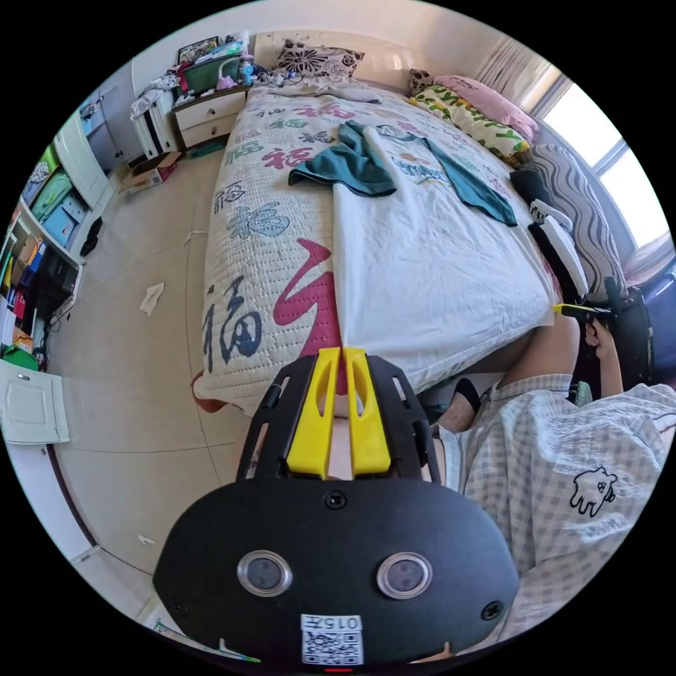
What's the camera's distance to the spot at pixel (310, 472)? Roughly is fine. The spot at pixel (310, 472) sits about 6 centimetres away.
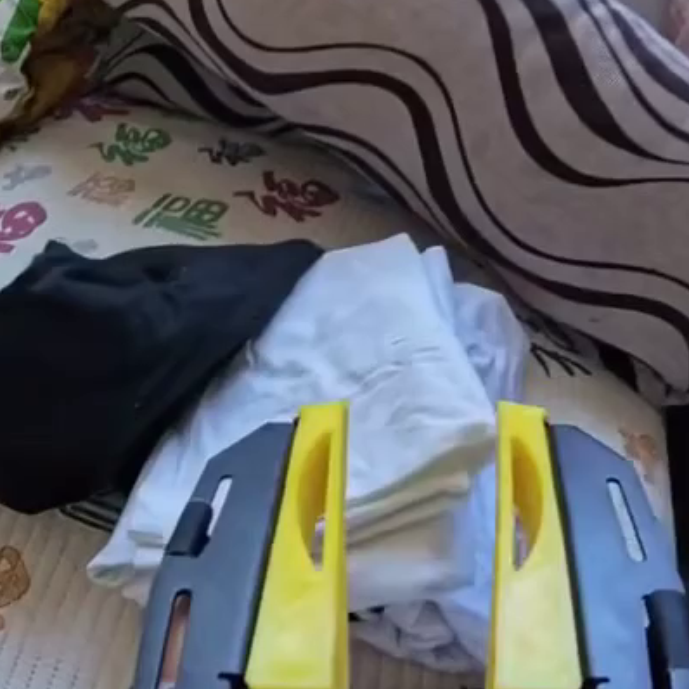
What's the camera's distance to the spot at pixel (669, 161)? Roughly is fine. The spot at pixel (669, 161) sits about 39 centimetres away.
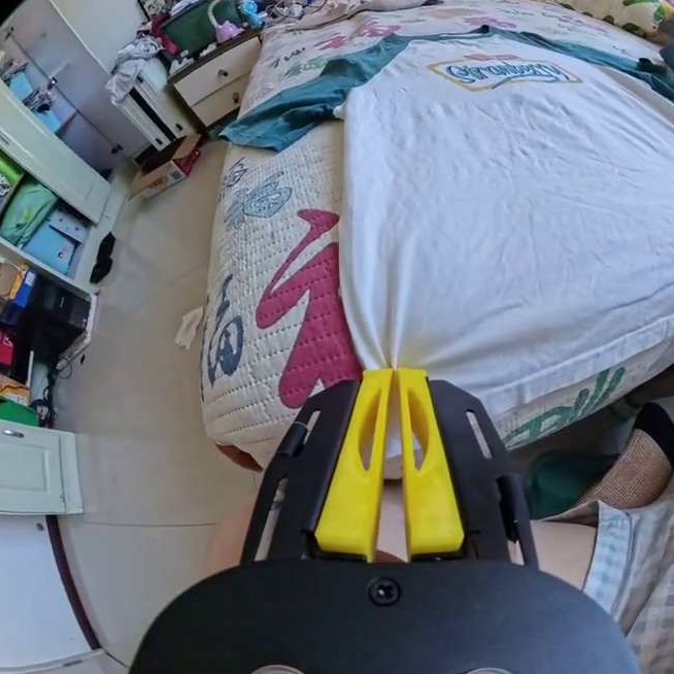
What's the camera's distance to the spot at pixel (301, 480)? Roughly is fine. The spot at pixel (301, 480) sits about 7 centimetres away.
